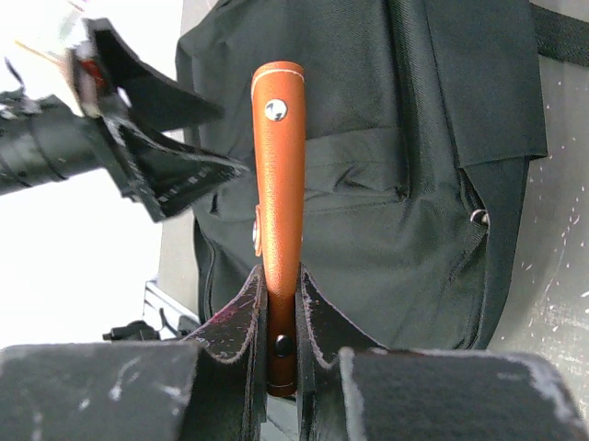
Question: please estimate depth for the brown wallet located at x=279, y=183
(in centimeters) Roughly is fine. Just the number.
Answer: 11

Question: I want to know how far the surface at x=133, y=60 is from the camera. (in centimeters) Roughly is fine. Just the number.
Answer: 28

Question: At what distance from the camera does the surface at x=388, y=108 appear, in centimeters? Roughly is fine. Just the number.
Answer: 23

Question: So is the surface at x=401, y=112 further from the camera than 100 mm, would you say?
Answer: Yep

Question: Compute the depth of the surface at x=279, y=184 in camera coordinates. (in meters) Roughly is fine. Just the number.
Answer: 0.11

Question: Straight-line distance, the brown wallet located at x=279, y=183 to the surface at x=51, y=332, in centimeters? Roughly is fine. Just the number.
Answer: 80

